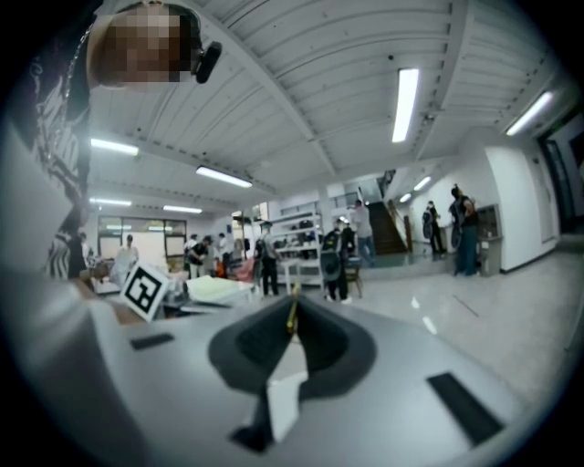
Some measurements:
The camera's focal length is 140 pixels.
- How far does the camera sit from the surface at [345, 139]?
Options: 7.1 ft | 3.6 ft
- 7.1 ft
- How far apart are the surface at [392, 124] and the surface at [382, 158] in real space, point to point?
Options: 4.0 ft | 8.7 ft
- 4.0 ft
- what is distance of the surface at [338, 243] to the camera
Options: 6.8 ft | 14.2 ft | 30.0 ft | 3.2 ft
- 6.8 ft
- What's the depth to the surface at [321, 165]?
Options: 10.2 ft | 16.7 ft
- 10.2 ft
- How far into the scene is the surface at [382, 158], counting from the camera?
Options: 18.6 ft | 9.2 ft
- 9.2 ft
